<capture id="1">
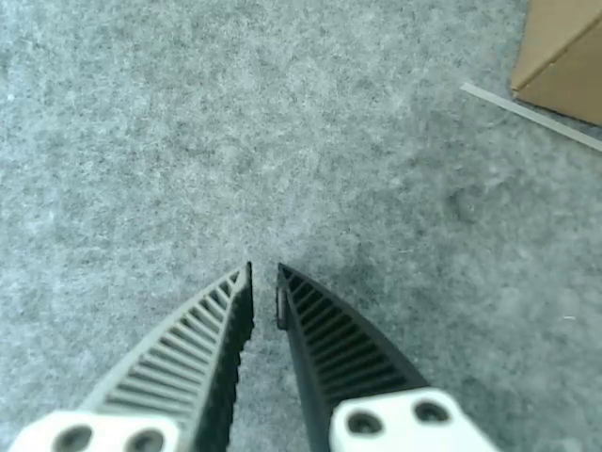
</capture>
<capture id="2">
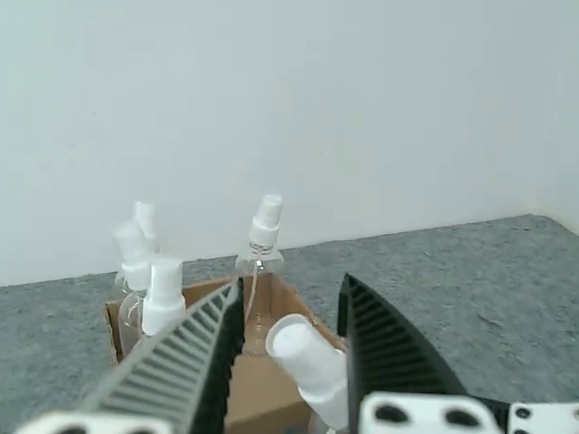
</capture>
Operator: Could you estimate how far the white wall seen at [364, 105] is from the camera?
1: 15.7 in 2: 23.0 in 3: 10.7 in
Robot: 2
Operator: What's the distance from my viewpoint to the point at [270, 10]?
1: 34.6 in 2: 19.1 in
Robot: 2
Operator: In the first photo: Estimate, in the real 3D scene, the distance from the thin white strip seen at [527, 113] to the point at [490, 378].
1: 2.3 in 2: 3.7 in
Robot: 2
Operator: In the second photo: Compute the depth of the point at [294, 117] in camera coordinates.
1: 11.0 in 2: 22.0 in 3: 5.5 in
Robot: 2
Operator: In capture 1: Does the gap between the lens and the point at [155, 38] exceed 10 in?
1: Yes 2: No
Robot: 2
